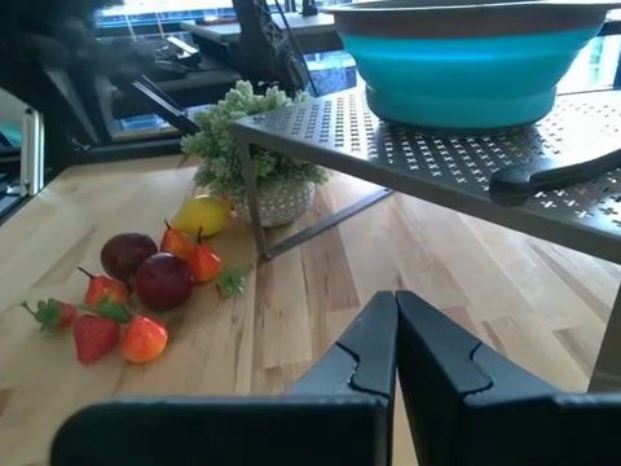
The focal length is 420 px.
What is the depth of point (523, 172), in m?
0.203
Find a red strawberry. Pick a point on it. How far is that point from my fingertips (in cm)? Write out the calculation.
Where the fingertips would meet: pixel (399, 304), depth ~ 10.9 cm
Red strawberry: pixel (97, 330), depth ~ 30.6 cm
Forward = object depth - fingertip depth = 30.6 - 10.9 = 19.7 cm
Right of the fingertips ~ -20.3 cm
Down from the fingertips ~ 5.3 cm
Distance = sqrt(forward**2 + right**2 + down**2) = sqrt(19.7**2 + (-20.3)**2 + 5.3**2) = 28.8 cm
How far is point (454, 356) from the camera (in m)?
0.069
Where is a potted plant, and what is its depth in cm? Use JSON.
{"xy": [290, 176], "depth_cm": 41.4}
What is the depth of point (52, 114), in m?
0.327
